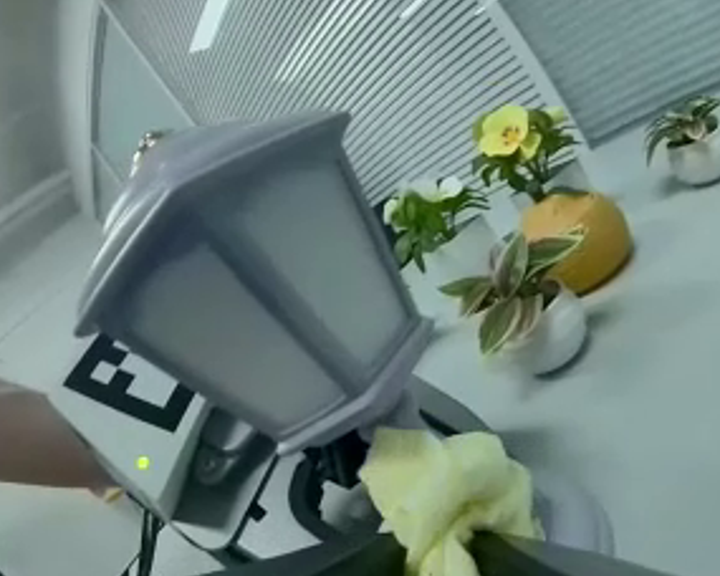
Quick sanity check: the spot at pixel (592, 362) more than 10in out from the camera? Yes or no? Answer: no
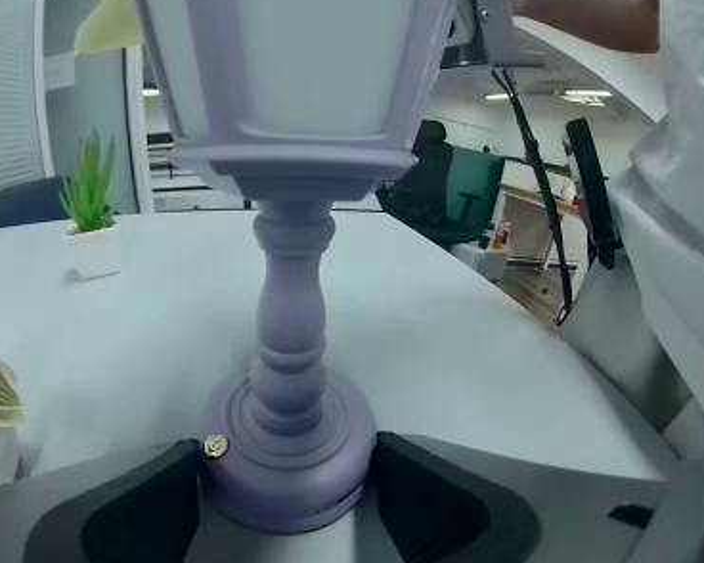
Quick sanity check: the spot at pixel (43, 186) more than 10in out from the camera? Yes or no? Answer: yes
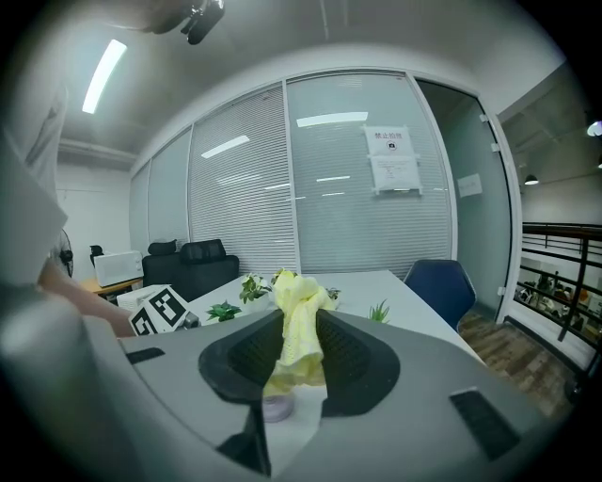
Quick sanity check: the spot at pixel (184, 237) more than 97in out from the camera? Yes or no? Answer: no
